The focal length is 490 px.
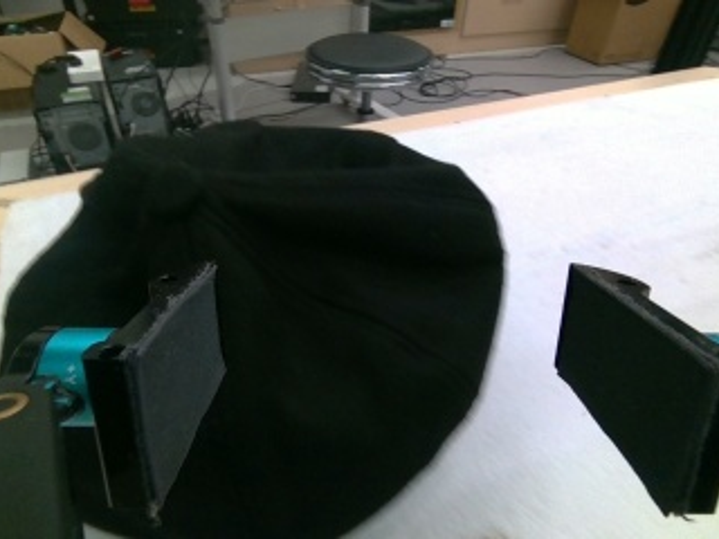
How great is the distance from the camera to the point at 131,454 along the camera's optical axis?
0.223 feet

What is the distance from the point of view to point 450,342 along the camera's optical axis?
0.590 feet

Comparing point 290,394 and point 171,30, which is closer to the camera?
point 290,394

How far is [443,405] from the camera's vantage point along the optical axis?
0.17m

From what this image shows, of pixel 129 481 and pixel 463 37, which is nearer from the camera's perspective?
pixel 129 481

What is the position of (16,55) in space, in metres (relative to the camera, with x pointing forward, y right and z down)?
(1.780, -1.290, -0.808)

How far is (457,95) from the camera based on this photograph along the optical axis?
2.33m

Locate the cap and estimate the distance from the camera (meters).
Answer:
(317, 326), 0.169 meters

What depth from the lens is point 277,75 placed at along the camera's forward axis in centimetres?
242.6

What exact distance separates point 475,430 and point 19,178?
1.46m

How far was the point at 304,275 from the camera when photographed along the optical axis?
0.17m

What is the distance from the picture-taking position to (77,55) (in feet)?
4.50

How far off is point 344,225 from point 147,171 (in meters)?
0.07

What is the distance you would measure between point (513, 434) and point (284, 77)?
2.44 metres

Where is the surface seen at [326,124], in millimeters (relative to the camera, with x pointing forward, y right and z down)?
(1969, -133, -586)

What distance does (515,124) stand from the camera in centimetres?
48.6

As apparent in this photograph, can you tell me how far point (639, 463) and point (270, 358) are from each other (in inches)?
4.28

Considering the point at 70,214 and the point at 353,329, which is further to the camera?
the point at 70,214
